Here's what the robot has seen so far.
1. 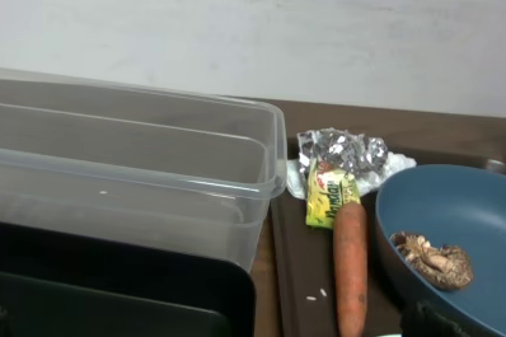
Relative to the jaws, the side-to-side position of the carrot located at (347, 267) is 4.0 in to the right.
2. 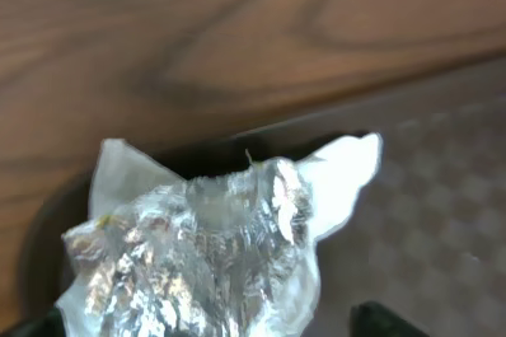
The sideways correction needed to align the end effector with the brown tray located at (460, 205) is 4.6 in to the right.
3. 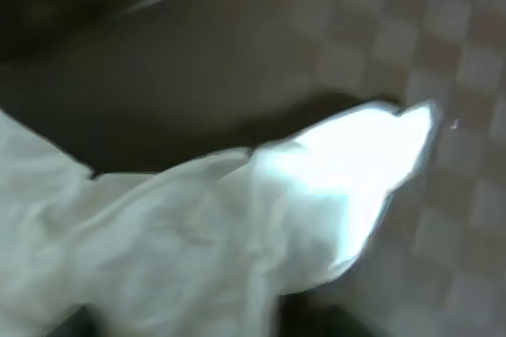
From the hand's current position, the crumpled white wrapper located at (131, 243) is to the left.
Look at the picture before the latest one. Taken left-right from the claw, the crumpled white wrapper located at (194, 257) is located 0.2 in to the left.
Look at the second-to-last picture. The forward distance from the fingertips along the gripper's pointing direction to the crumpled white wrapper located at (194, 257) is 2.2 in.
